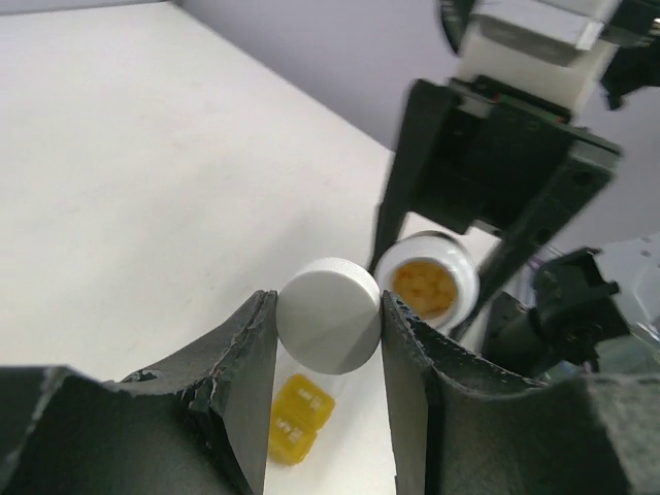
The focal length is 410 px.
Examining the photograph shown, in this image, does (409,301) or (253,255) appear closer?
(409,301)

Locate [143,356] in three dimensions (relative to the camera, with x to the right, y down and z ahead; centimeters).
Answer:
(-14.1, 7.9, 30.5)

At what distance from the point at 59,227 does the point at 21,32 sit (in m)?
0.32

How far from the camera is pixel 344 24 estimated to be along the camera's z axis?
0.64 m

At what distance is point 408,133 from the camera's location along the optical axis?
20.1cm

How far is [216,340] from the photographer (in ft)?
0.31

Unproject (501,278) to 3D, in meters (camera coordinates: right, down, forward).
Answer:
(0.087, 0.014, 0.205)

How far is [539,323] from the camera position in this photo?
0.41 meters

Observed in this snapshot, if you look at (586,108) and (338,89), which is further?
(338,89)

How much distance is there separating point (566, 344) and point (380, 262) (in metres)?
0.28

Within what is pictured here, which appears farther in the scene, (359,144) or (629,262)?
(359,144)

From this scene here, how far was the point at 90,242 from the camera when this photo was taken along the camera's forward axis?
1.139 feet

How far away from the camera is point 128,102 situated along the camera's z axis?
0.49 m

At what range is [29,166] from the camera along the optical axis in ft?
1.22

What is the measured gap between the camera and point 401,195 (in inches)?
8.39

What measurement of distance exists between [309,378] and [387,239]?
0.18 m

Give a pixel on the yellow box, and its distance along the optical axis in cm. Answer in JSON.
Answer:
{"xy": [302, 415], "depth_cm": 29.9}

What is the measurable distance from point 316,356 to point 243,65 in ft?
2.08
